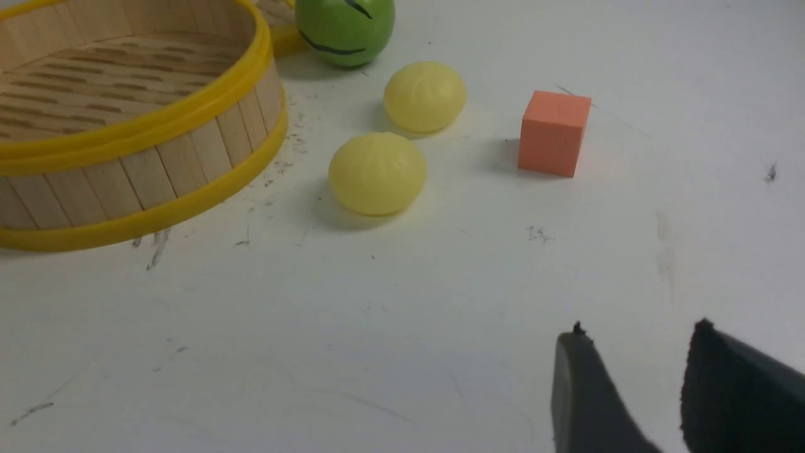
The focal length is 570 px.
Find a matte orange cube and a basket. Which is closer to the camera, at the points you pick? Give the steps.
Matte orange cube: pixel (555, 118), depth ~ 32.4 cm
Basket: pixel (143, 118), depth ~ 28.8 cm
Comparison: 28.8 < 32.4
Closer to the camera: basket
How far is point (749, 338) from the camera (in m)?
0.25
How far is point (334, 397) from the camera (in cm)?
24.0
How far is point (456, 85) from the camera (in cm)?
37.1
